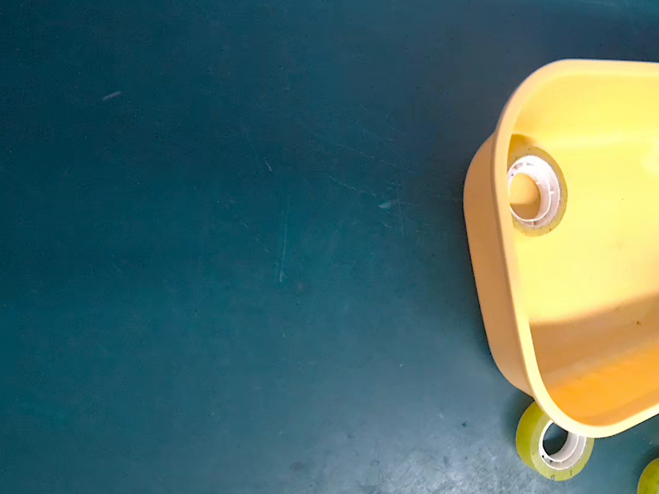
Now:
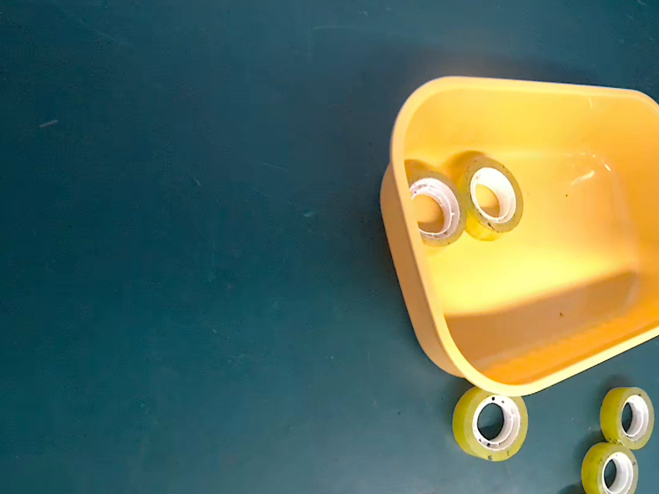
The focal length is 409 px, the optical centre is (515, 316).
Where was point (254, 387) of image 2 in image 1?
[322, 396]
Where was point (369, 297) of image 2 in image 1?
[442, 301]
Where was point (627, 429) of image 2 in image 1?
out of view
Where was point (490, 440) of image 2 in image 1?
[552, 456]
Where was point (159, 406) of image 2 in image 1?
[228, 414]
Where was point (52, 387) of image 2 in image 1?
[122, 392]
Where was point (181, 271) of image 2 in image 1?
[250, 269]
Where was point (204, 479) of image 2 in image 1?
[271, 488]
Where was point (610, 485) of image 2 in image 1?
out of view
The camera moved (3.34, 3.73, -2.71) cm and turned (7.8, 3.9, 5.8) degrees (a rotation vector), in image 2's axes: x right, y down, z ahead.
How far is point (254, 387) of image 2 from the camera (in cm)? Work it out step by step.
Match in image 1: (322, 396)
Lens distortion: small
With the camera's turn undone = (322, 396) rotated by (-7.8, -3.9, -5.8) degrees = (291, 482)
Parallax in y = 482 - 387 = 95 px
Pixels from centre = 482 - 316 = 166 px
Depth = (focal length × move down - pixels from centre × move ahead) / parallax = (409 × 3.73 - 166 × (-2.71)) / 95 = (1525.57 - (-449.86)) / 95 = 1975.43 / 95 = 20.8 cm
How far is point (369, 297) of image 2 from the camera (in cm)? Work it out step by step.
Match in image 1: (442, 301)
Lens distortion: small
With the camera's turn undone = (442, 301) rotated by (-7.8, -3.9, -5.8) degrees = (414, 366)
Parallax in y = 366 - 297 = 69 px
Pixels from centre = 366 - 316 = 50 px
Depth = (focal length × move down - pixels from centre × move ahead) / parallax = (409 × 3.73 - 50 × (-2.71)) / 69 = (1525.57 - (-135.5)) / 69 = 1661.07 / 69 = 24.1 cm
